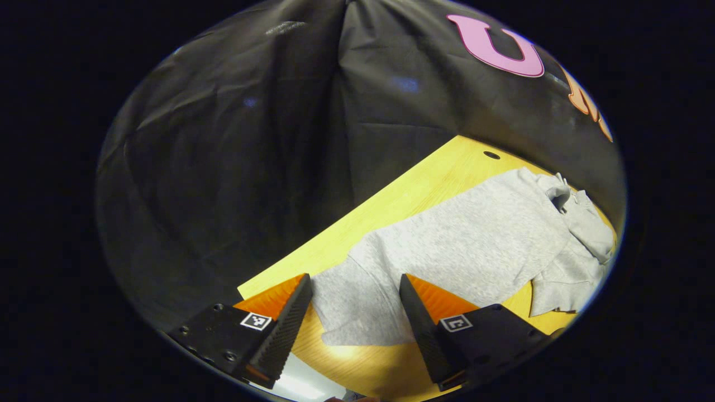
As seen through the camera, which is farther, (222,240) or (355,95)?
(355,95)

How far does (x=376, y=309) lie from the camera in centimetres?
11.6

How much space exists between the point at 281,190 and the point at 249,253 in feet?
0.743

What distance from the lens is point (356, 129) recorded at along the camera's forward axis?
629 millimetres

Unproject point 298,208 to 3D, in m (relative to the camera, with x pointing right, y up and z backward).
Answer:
(-0.186, -0.016, -0.545)

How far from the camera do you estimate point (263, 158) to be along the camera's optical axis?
0.367m

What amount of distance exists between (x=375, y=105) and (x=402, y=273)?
2.010ft

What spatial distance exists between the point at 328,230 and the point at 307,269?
6.0 centimetres

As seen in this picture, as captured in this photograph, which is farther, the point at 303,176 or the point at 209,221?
the point at 303,176

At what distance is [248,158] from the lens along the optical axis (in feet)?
1.090

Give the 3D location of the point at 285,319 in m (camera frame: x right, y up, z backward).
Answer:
(-0.041, -0.074, -0.075)

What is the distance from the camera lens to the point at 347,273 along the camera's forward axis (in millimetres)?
149

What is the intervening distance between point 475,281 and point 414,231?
0.095m

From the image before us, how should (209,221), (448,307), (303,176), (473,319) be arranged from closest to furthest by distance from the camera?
1. (473,319)
2. (448,307)
3. (209,221)
4. (303,176)

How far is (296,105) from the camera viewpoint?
1.242ft

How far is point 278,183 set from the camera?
44.0cm

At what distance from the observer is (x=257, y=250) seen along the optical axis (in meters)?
0.447

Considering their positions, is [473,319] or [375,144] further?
[375,144]

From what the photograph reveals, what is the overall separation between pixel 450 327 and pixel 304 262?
148 millimetres

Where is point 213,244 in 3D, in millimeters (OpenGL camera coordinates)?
(-349, -112, -318)

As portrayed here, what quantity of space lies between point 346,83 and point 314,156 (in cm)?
34.0

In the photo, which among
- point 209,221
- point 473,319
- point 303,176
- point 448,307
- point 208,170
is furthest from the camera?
point 303,176

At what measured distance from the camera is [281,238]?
0.519 m
